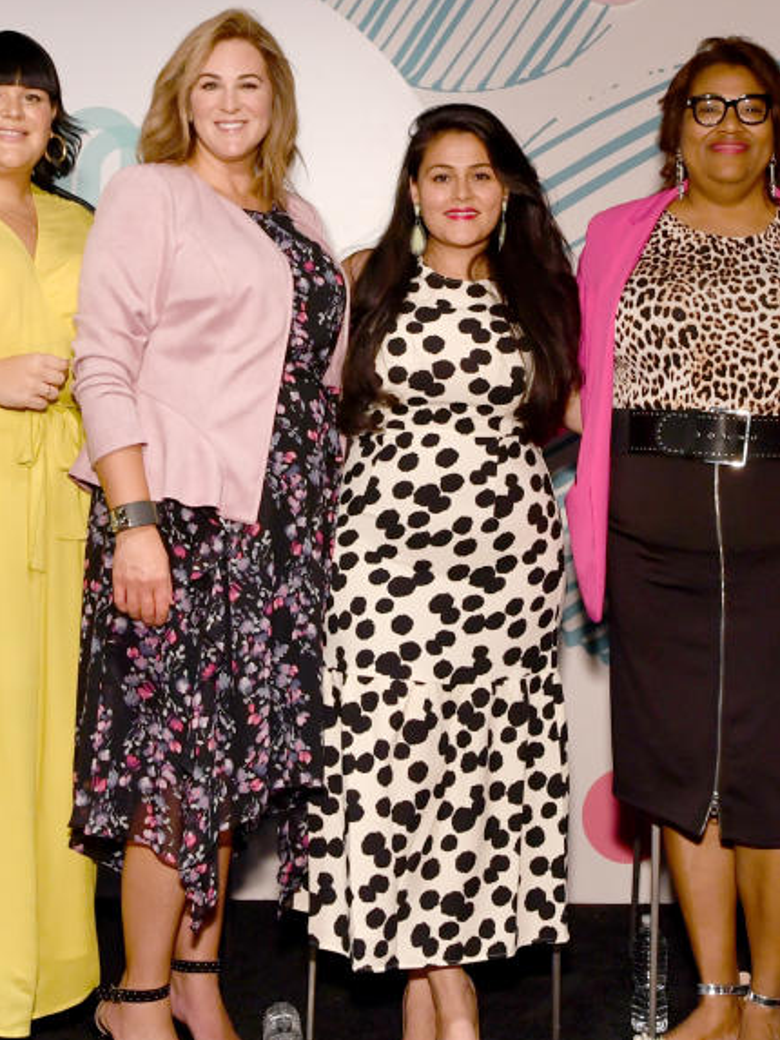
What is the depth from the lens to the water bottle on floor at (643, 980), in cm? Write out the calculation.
Opposite edges: (649, 913), (643, 1035)
Physical size across the view ≈ 25.7 cm
Size in pixels = √((649 - 643)² + (1035 - 913)²) = 122 px
Focal length ≈ 1400 px
Depth = focal length · physical size / size in pixels = 1400 · 25.7 / 122 = 294.9 cm
